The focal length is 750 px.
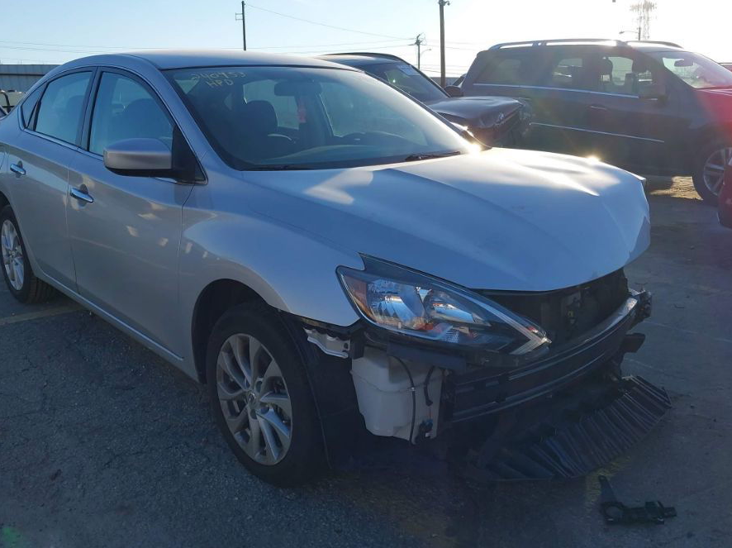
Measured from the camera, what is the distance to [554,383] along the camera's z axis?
9.26 feet

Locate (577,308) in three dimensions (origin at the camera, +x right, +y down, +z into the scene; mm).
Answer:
(800, 131, 2874)

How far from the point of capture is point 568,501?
3.00 metres

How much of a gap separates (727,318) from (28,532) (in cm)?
421

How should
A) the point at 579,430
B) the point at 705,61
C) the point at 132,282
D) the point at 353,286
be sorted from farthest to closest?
the point at 705,61 → the point at 132,282 → the point at 579,430 → the point at 353,286

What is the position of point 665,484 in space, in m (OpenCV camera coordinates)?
(1.21, 0.85, 3.08)

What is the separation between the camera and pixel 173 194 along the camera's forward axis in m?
3.28

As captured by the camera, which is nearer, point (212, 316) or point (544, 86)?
point (212, 316)

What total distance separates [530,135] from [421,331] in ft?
26.4

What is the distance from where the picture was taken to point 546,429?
2.93m

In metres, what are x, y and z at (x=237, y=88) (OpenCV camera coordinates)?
(-0.64, -0.92, 3.68)

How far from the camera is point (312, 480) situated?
2.92 meters

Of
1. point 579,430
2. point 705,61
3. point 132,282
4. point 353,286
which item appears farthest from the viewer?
point 705,61

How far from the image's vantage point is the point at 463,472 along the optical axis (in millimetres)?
2801

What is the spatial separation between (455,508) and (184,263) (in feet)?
4.89

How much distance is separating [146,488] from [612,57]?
8200 millimetres

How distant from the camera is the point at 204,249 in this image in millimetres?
3046

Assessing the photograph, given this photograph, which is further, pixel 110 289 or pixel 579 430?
pixel 110 289

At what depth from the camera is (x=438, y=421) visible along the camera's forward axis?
259 centimetres

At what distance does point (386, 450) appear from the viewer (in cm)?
279

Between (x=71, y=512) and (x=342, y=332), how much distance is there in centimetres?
139

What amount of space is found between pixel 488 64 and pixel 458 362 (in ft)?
29.8

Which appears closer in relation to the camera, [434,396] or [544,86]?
[434,396]
